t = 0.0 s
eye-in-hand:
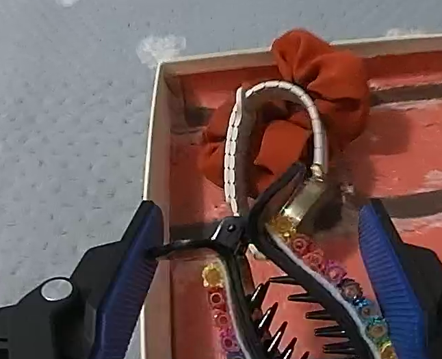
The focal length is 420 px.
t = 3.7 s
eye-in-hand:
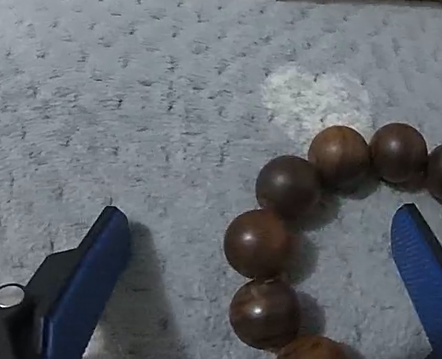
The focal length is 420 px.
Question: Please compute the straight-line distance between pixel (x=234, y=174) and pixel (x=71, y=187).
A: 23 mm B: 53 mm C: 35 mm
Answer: B: 53 mm

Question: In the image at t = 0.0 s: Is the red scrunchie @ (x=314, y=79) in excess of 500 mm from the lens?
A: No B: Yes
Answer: A: No

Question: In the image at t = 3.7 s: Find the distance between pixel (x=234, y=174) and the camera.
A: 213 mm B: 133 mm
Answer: B: 133 mm

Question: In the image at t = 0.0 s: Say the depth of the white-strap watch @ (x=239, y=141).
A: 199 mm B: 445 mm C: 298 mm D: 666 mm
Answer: A: 199 mm

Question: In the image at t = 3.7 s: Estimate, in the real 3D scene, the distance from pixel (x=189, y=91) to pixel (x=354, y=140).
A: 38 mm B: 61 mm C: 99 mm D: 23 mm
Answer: B: 61 mm

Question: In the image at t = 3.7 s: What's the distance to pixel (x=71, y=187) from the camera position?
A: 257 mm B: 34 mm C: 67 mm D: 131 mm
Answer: D: 131 mm

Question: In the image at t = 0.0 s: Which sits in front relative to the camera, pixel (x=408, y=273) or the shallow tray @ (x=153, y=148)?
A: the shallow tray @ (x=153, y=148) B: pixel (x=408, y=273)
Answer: B: pixel (x=408, y=273)

